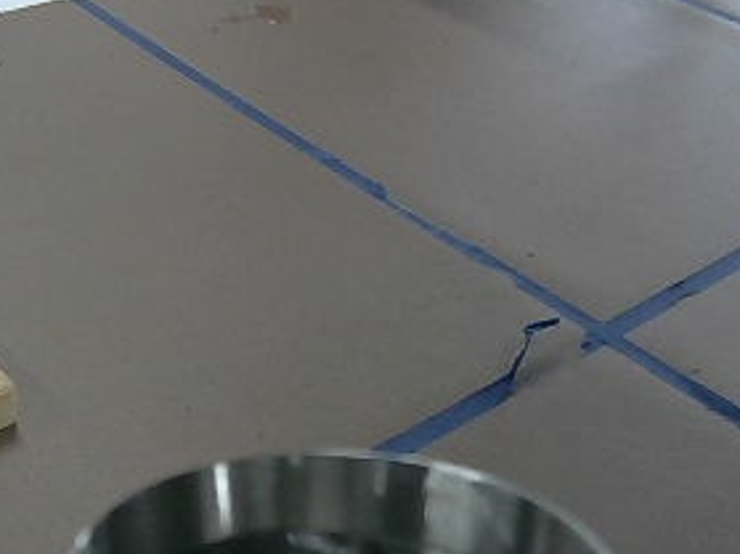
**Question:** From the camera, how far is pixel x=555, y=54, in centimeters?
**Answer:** Roughly 79.1 cm.

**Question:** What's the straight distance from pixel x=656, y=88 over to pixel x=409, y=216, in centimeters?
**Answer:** Roughly 24.7 cm.

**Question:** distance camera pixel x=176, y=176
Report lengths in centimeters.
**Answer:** Roughly 58.9 cm.

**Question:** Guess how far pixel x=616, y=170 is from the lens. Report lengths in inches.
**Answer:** Roughly 26.4 in.

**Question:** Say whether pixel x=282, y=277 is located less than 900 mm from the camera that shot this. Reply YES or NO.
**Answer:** YES.

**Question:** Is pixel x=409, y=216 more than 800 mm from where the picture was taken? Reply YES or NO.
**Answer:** NO.

